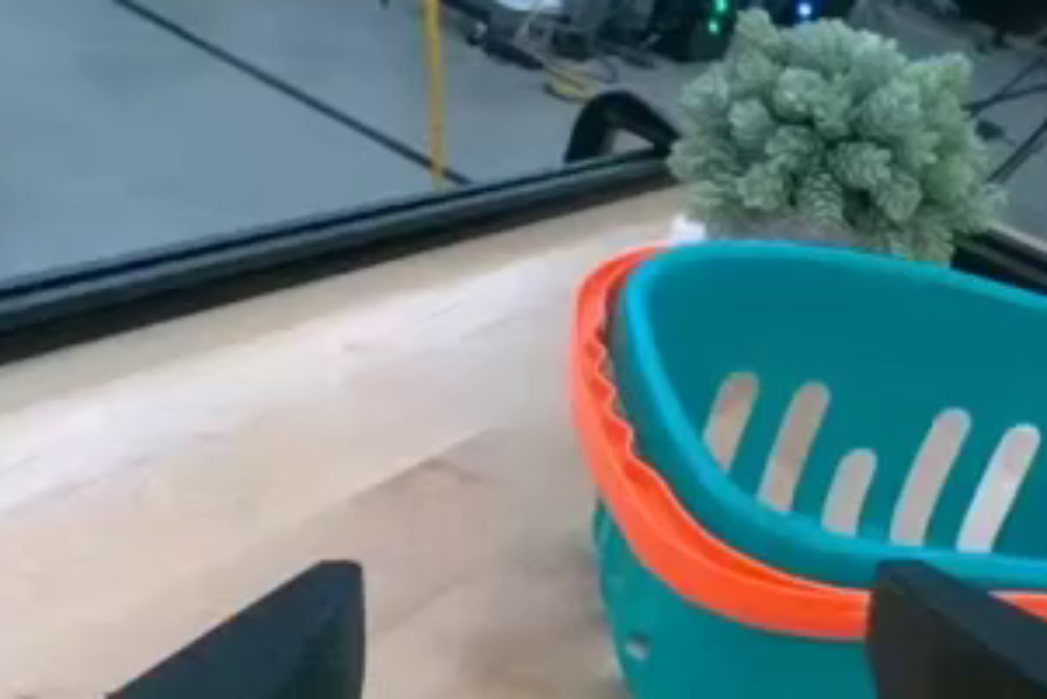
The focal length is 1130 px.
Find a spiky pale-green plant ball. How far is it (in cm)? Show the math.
Position in the image: (829, 151)
Opposite edges: (688, 114), (981, 155)
Size in the image = √((981 − 688)² + (155 − 114)²) = 296 px
Physical size ≈ 12.8 cm
Depth = focal length × physical size ÷ size in the image = 1130 × 12.8 ÷ 296 = 48.9 cm
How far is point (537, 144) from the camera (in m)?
3.24
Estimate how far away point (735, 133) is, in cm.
48.8
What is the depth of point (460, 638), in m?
0.31
